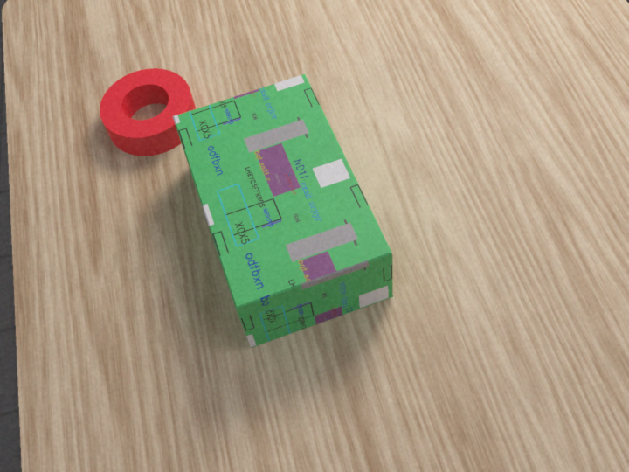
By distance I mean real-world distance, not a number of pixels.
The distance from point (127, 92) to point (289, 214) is 17.5cm.
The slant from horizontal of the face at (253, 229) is 0 degrees.
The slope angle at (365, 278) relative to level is 90 degrees.
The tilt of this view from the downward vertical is 33 degrees.
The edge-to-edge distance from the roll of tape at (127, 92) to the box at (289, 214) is 2.0cm.
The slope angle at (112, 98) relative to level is 0 degrees.
